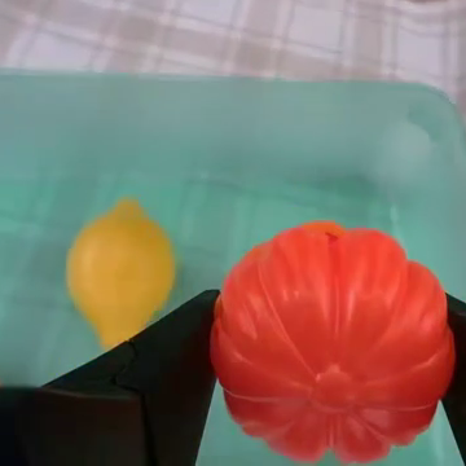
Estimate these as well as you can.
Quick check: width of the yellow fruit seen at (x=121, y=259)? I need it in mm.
That'd be about 44 mm.
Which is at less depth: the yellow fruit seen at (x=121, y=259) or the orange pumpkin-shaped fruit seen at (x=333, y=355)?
I'd say the orange pumpkin-shaped fruit.
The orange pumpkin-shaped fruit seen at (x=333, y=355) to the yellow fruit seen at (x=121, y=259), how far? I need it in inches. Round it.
~5 in
